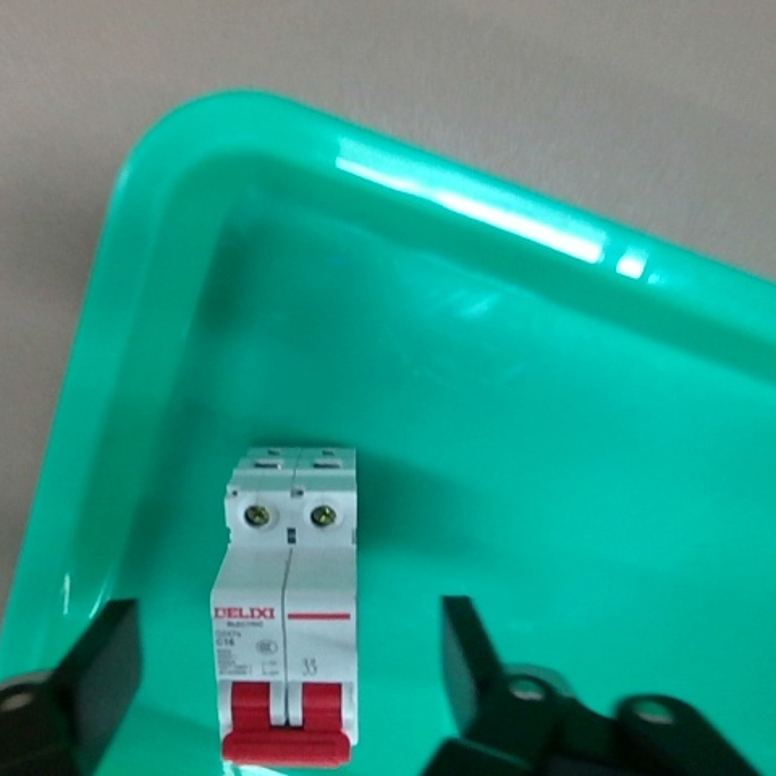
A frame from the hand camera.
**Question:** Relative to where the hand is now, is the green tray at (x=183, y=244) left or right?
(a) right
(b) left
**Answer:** (b)

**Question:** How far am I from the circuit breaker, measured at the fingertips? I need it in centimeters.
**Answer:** 1.7 centimeters

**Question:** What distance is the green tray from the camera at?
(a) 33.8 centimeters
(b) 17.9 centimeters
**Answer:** (b)

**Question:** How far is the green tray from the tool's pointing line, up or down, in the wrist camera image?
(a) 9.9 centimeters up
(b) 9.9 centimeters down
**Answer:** (a)

